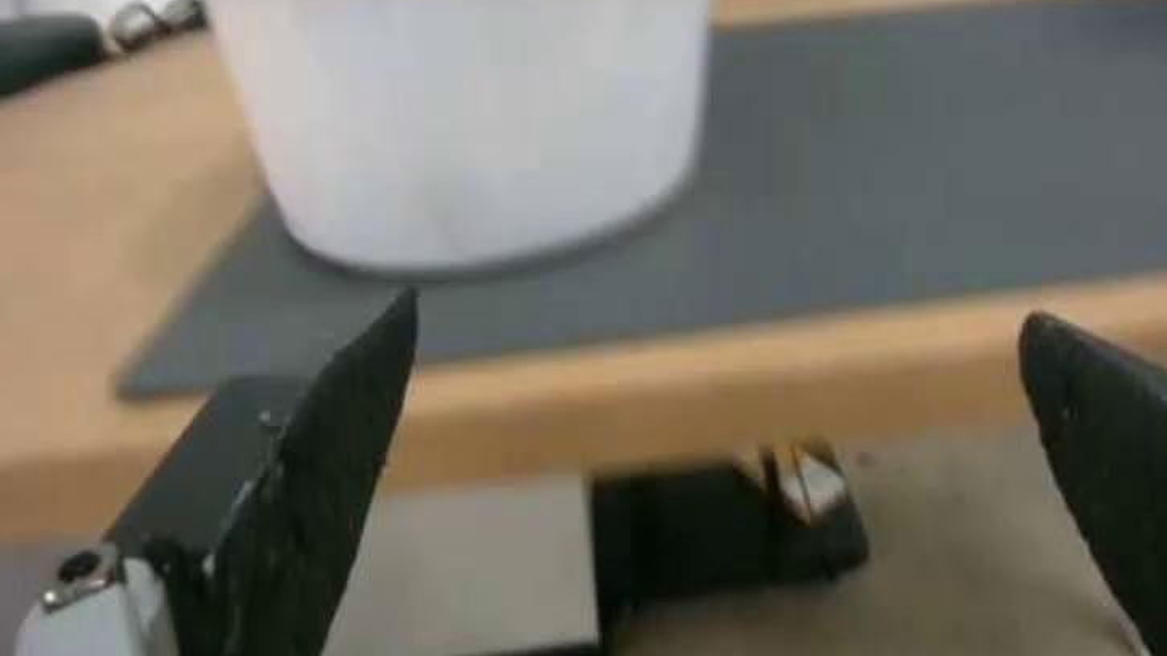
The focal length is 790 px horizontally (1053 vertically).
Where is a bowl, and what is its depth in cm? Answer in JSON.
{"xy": [465, 65], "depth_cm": 26.2}
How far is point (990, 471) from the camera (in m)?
1.535
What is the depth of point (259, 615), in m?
0.085
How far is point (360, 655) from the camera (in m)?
1.166
